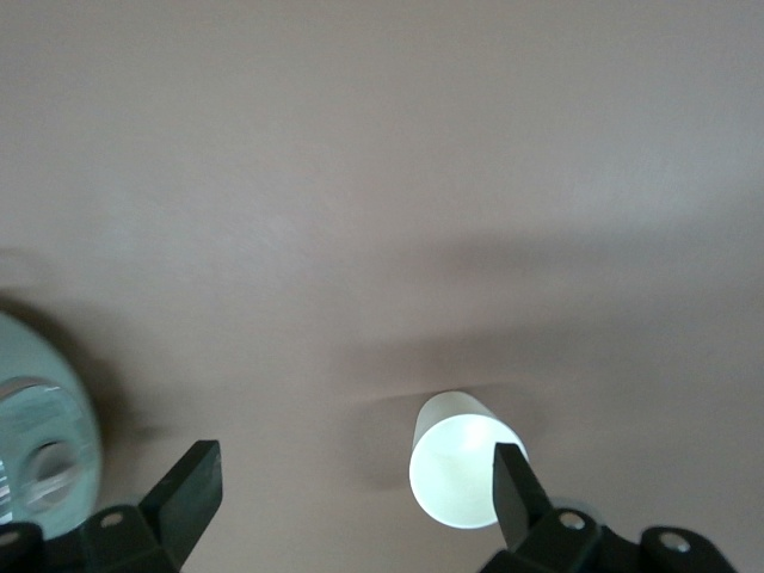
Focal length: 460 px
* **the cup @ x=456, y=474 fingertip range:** 7 inches
